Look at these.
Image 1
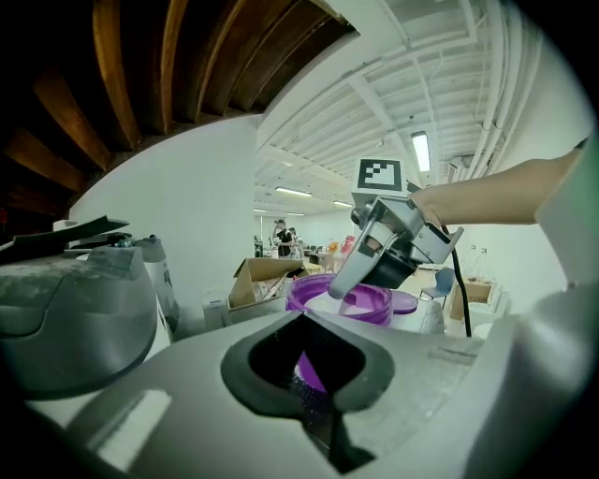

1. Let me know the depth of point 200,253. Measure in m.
1.05 meters
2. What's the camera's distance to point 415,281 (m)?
3.03 meters
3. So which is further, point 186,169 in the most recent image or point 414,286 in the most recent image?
point 414,286 in the most recent image
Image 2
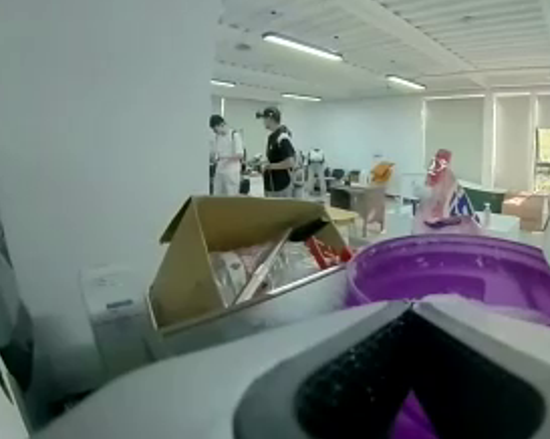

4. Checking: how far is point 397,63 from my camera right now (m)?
3.56 meters
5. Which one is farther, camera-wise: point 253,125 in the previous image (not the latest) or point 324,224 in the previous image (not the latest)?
point 324,224 in the previous image (not the latest)
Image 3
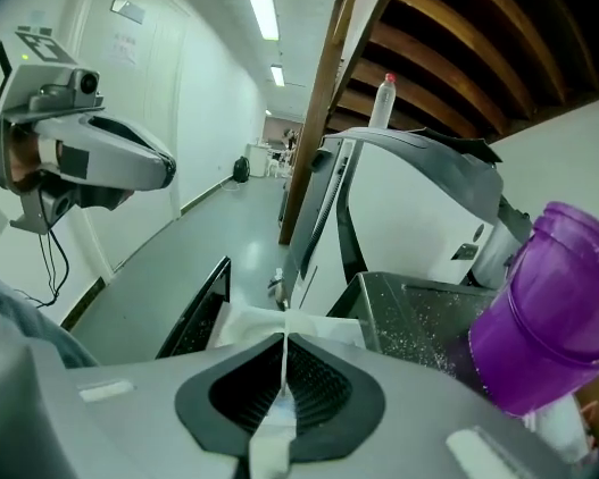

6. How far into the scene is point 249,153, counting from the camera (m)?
3.82 meters
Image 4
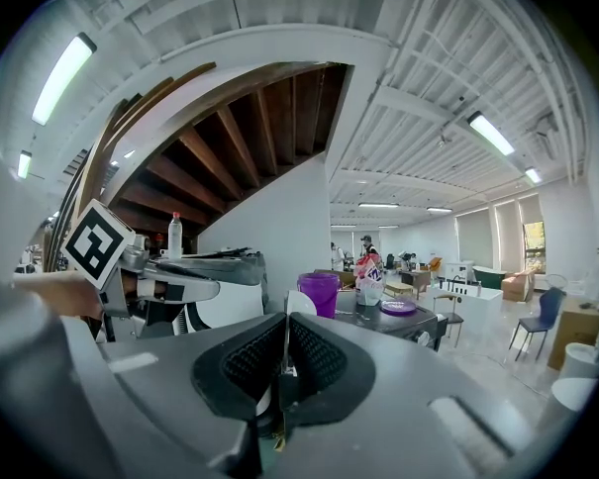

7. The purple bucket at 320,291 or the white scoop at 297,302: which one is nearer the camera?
the white scoop
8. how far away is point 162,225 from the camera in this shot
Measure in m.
1.16 meters
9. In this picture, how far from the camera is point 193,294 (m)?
0.16 meters
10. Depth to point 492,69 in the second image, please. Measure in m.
2.97 meters
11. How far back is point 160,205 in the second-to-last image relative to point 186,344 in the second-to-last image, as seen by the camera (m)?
1.42 meters
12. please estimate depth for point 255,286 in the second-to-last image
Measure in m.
1.20 meters
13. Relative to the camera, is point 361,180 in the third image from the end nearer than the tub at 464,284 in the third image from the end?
no
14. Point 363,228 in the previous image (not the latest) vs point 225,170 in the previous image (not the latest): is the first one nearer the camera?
yes
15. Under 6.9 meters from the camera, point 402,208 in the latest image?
yes
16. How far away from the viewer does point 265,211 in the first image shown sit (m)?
4.73 meters
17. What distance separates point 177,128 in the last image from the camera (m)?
0.55 meters
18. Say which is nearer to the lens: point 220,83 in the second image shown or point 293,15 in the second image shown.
point 293,15 in the second image shown
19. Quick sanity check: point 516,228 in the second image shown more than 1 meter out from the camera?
yes
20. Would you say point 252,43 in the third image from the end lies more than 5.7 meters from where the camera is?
no
